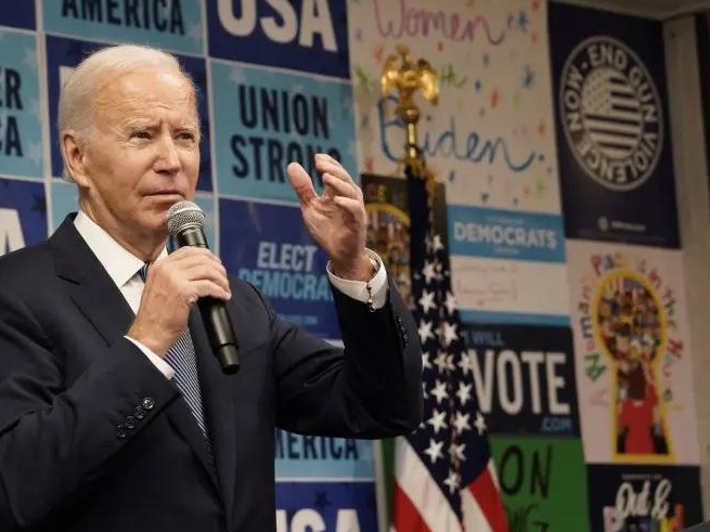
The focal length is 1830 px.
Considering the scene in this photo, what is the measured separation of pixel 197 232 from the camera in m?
2.34

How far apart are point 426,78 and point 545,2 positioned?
35.6 inches

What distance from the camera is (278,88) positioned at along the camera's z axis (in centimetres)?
553

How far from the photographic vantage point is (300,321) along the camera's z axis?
543 cm

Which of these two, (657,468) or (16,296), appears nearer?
(16,296)

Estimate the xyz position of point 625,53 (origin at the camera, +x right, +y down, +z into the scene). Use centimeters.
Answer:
(97, -76, 664)

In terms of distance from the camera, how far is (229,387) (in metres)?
2.40

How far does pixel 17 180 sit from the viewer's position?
487 centimetres

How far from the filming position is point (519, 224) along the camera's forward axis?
611 centimetres

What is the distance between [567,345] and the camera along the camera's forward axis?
20.2 ft

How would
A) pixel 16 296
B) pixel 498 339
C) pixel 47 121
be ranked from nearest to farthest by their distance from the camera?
pixel 16 296 → pixel 47 121 → pixel 498 339

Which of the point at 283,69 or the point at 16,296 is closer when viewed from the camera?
the point at 16,296

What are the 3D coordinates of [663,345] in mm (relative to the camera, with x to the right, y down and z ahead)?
(1081, 277, 6490)

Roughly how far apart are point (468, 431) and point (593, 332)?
90 cm

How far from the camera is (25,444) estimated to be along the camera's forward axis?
7.06 ft

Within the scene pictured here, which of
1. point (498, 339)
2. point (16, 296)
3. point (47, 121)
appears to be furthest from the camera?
point (498, 339)

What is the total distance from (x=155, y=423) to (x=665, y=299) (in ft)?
14.6

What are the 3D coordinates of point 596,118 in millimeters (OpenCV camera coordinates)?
(845, -516, 6468)

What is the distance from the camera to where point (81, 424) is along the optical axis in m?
2.14

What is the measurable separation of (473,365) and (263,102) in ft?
3.61

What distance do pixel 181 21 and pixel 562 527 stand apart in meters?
2.07

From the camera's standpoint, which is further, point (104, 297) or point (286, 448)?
point (286, 448)

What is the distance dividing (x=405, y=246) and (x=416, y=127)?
39 cm
